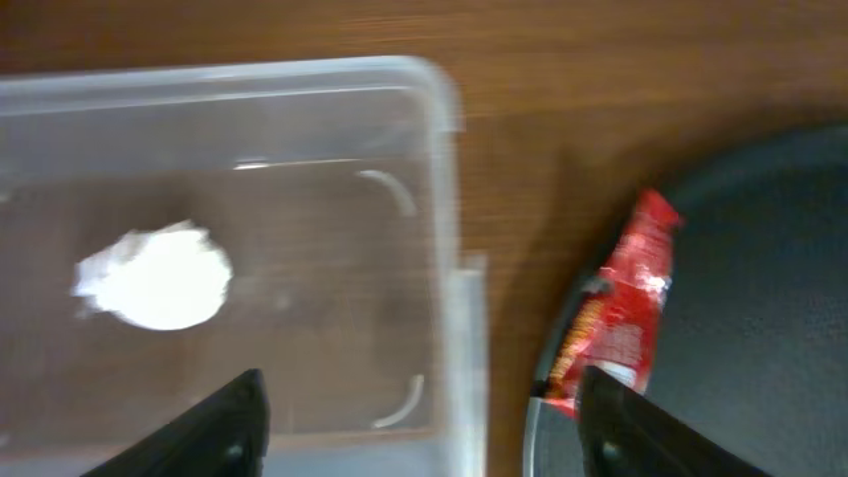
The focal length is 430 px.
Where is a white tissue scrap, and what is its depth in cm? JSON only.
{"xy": [154, 280], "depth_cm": 21.7}
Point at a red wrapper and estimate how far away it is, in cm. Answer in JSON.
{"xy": [611, 337], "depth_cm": 22.0}
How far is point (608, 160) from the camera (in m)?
0.251
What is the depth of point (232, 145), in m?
0.251
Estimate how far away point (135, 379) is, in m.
0.250
